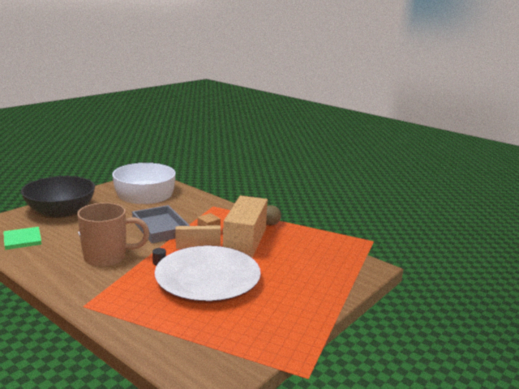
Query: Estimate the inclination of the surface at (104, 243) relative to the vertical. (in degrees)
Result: ~2 degrees
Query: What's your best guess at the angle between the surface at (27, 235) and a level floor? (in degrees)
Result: ~0 degrees
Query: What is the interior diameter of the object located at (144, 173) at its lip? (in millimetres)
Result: ~139 mm
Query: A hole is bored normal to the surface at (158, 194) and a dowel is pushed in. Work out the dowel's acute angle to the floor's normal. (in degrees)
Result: ~80 degrees
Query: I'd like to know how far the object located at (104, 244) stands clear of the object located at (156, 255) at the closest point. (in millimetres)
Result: ~20 mm
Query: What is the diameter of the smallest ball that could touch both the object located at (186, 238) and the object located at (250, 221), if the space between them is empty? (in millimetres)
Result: ~10 mm
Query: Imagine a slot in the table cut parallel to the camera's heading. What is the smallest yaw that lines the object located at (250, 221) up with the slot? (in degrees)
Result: ~11 degrees
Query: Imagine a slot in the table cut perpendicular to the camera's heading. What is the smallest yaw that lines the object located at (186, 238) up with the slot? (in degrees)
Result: ~8 degrees
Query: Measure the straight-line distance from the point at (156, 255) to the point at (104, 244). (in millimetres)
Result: ~93 mm
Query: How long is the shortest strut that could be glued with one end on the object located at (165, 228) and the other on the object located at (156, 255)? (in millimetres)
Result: ~65 mm
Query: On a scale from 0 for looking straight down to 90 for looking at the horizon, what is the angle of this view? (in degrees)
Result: ~68 degrees
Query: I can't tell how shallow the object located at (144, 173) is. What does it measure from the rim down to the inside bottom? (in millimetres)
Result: ~44 mm
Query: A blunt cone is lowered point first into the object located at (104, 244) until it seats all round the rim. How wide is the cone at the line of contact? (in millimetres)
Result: ~77 mm
